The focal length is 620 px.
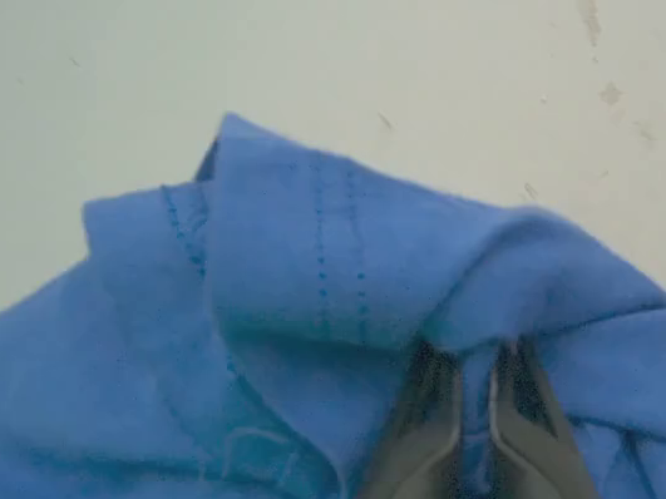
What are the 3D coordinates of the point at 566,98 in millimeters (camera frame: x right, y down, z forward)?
(180, -120, 468)

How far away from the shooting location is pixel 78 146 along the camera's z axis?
0.45 m

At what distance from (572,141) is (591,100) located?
3.6 cm

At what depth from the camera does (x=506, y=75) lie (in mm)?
463

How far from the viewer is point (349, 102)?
0.46 meters

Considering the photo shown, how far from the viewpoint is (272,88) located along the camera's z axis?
458 millimetres

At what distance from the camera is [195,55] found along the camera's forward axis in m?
0.45

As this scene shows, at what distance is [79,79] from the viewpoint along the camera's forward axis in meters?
0.45

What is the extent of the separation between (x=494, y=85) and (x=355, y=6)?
0.12 meters

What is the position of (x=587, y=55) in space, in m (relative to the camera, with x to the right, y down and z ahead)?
(0.196, -0.154, 0.462)

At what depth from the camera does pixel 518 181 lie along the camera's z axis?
0.47 metres

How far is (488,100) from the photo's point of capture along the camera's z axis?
46.6 centimetres

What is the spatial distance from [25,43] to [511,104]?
324 millimetres

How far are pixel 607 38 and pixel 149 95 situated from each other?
338mm

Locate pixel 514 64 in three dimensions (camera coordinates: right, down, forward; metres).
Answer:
(0.136, -0.142, 0.462)

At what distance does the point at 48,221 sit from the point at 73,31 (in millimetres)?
123

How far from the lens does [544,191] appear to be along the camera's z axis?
0.48 metres

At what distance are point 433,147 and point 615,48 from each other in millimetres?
169
